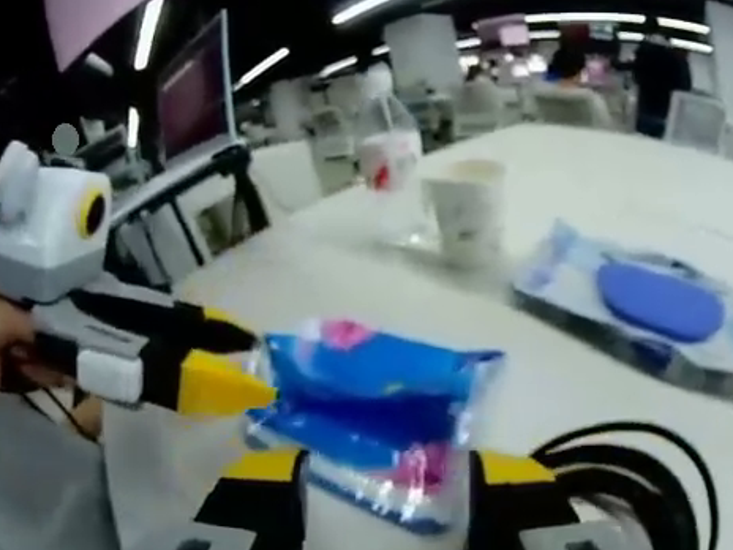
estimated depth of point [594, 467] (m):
0.106
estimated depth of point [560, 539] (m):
0.046
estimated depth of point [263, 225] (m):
0.712
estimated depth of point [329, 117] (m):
2.830
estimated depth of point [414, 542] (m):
0.107
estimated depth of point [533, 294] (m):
0.206
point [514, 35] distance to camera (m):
2.396
